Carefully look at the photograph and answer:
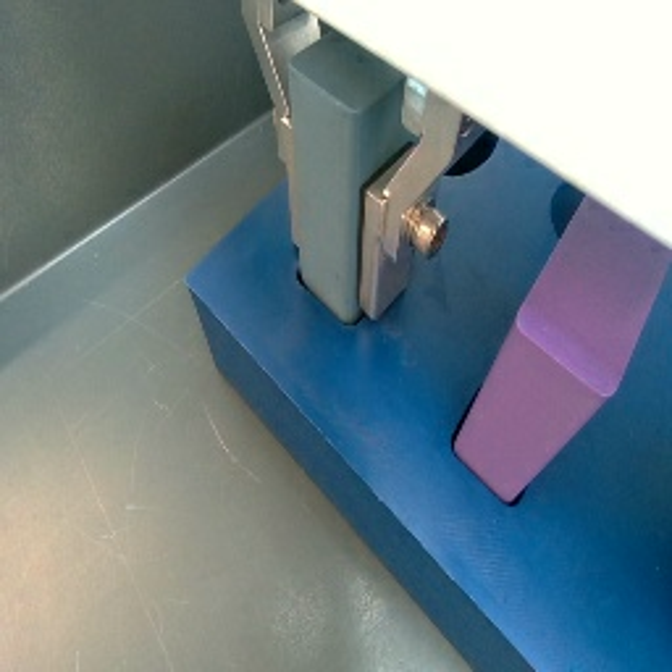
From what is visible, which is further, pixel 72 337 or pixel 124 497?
pixel 72 337

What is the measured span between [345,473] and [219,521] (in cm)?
6.3

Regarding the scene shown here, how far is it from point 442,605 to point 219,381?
0.385 ft

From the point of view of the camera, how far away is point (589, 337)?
0.088 metres

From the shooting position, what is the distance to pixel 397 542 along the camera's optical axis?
0.131 meters

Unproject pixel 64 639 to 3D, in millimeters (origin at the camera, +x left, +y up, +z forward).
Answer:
(97, -84, 149)

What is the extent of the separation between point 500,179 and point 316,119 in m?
0.108

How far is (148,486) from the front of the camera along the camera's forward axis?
0.564 feet

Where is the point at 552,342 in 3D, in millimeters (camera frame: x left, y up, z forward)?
(-49, -1, 88)

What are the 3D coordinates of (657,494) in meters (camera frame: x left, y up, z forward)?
(-0.100, -0.036, 0.124)

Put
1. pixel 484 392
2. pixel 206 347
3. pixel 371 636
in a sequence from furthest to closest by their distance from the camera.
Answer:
1. pixel 206 347
2. pixel 371 636
3. pixel 484 392

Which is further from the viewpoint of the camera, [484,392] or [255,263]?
[255,263]

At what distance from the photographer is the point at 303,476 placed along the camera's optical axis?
17.3cm

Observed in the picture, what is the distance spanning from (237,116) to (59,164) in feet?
0.339

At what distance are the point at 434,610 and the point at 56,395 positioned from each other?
0.178m

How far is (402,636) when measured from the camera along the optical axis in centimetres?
14.9

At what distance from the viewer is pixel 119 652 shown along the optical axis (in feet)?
0.484

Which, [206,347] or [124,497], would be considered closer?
[124,497]

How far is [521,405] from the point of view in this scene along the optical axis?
0.100 m

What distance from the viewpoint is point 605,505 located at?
0.122m

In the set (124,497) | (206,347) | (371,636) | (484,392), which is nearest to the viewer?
(484,392)

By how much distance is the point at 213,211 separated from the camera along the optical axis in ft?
0.774

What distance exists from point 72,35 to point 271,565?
20.0 centimetres
